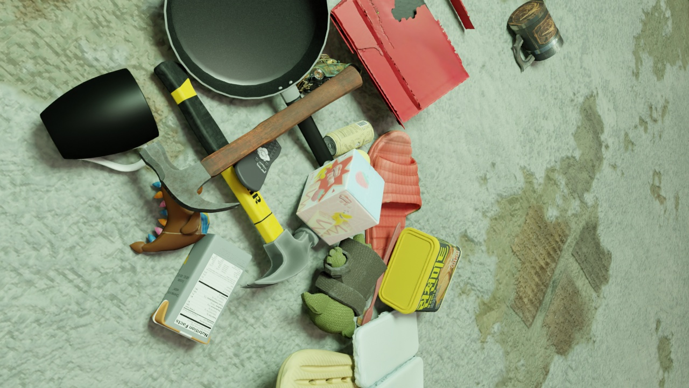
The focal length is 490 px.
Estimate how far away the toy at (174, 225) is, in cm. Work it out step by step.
Edges: (168, 190), (136, 253)
Actual size ≈ 8.8 cm
Size in pixels = sqrt((168 - 136)^2 + (253 - 190)^2) = 71 px
Distance = focal length * actual size / size in pixels = 490 * 8.8 / 71 = 60.7 cm
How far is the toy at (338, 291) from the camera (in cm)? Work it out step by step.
Edges: (364, 237), (317, 327)
Actual size ≈ 15.3 cm
Size in pixels = sqrt((364 - 317)^2 + (327 - 237)^2) = 102 px
Distance = focal length * actual size / size in pixels = 490 * 15.3 / 102 = 73.5 cm
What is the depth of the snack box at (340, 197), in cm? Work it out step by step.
Edges: (302, 221), (382, 178)
Actual size ≈ 13.2 cm
Size in pixels = sqrt((382 - 302)^2 + (221 - 178)^2) = 91 px
Distance = focal length * actual size / size in pixels = 490 * 13.2 / 91 = 71.1 cm
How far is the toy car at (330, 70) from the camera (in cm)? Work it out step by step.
Edges: (298, 89), (357, 65)
Actual size ≈ 9.7 cm
Size in pixels = sqrt((357 - 298)^2 + (89 - 65)^2) = 64 px
Distance = focal length * actual size / size in pixels = 490 * 9.7 / 64 = 74.3 cm
